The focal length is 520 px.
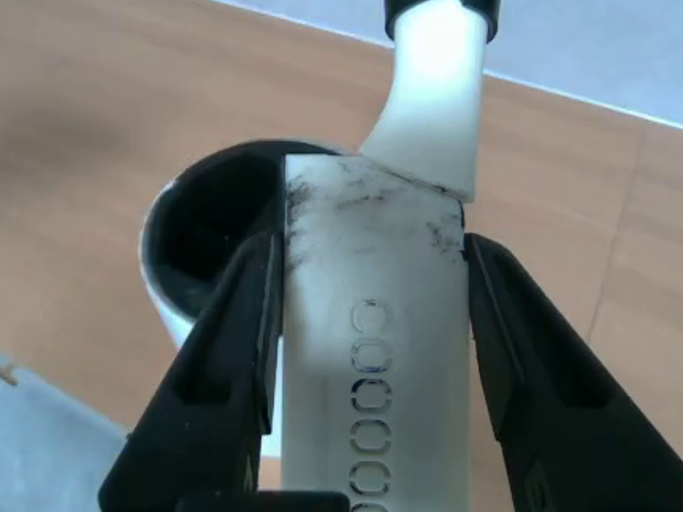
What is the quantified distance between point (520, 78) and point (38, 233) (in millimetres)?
611

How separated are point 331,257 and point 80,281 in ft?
1.570

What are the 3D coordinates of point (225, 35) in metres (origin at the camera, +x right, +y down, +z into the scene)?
(-0.183, -0.349, 0.813)

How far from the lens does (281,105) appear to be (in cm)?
70.5

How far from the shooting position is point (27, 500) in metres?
1.138

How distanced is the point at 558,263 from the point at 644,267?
0.284 ft

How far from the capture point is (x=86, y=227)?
583 millimetres

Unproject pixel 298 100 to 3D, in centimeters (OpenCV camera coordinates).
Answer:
(-5.9, -21.4, 71.1)

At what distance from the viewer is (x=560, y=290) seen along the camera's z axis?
0.509 m

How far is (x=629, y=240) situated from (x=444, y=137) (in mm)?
483

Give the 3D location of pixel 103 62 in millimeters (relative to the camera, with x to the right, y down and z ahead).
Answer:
(-368, -300, 791)

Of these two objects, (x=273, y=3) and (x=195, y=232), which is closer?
(x=195, y=232)

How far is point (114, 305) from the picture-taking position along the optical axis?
517 millimetres

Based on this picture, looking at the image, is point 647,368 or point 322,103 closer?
point 647,368

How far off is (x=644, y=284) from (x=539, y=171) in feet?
0.554

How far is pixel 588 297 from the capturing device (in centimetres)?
50.4

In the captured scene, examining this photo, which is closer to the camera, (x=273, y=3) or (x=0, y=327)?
(x=0, y=327)

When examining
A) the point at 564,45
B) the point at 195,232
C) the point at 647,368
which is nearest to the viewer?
the point at 195,232

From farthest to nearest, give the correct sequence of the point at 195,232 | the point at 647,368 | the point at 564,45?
the point at 564,45 > the point at 647,368 > the point at 195,232

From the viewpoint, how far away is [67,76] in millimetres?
774

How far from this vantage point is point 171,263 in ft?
1.006

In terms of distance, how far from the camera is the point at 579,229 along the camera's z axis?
1.826 ft

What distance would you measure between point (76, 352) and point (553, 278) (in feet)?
1.553
